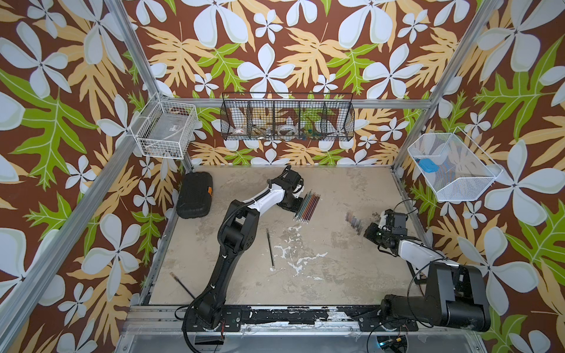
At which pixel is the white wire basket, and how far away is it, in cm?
(160, 137), 83.0 cm
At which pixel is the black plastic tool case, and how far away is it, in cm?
(195, 196), 101.9 cm
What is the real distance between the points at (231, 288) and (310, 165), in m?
0.776
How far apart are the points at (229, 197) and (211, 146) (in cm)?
30.1
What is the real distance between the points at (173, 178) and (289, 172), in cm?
63.4
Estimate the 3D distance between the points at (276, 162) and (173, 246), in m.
0.679
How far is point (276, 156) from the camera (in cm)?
122.6
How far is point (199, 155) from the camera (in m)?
1.222
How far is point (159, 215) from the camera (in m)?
0.983
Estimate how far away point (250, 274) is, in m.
0.862
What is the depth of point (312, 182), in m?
1.169
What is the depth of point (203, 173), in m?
1.109
